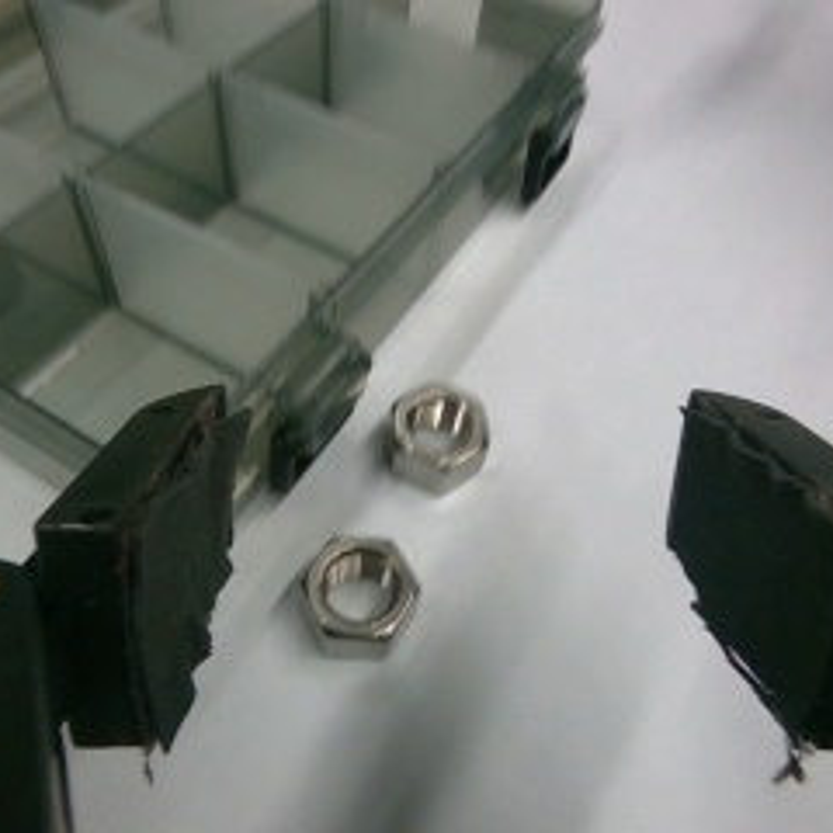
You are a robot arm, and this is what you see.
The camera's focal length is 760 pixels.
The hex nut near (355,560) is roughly 21 millimetres across.
